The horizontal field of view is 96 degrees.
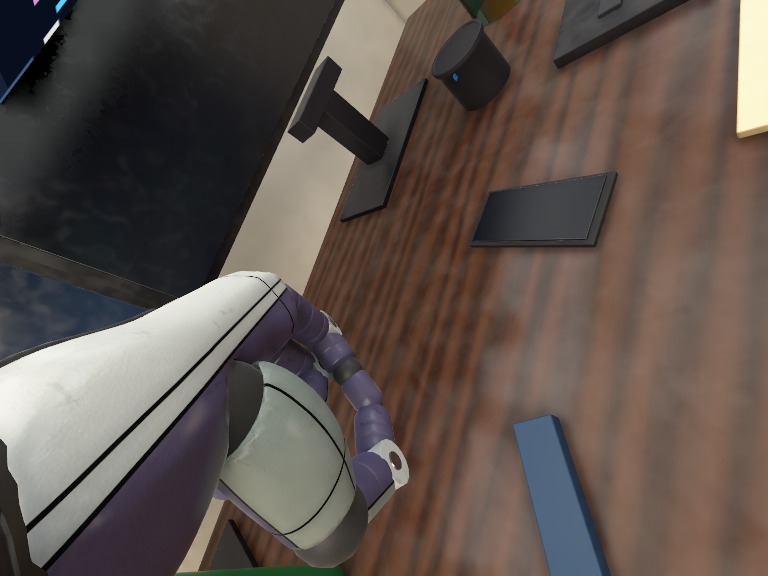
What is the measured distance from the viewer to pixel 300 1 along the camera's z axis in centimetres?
72.0

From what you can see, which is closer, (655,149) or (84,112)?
(655,149)

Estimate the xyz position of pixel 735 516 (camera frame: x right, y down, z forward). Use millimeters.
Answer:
(228, 148, 224)

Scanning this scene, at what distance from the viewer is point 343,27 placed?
1.793 metres

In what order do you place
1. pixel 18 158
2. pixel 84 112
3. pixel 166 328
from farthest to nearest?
pixel 84 112, pixel 18 158, pixel 166 328

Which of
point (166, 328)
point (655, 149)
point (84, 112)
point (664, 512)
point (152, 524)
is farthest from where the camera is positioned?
point (84, 112)

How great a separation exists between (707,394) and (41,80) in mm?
829

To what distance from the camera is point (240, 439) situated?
74 mm

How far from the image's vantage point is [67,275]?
0.490 m

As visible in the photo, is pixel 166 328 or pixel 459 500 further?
pixel 459 500

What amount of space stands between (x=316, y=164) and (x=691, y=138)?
154.0cm

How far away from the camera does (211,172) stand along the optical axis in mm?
604

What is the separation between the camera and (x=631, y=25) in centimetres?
43.7

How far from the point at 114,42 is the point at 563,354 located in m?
0.758

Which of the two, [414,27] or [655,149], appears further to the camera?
[414,27]

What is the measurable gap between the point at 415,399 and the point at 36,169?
0.601 m

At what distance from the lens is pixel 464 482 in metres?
0.370

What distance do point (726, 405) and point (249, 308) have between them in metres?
0.330

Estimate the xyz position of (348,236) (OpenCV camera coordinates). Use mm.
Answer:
(-85, -123, 828)

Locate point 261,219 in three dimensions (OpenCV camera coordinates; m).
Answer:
(-0.531, -0.297, 1.497)

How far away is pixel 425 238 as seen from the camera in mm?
595

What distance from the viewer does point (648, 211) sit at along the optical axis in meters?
0.340

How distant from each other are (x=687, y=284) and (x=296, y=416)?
351mm
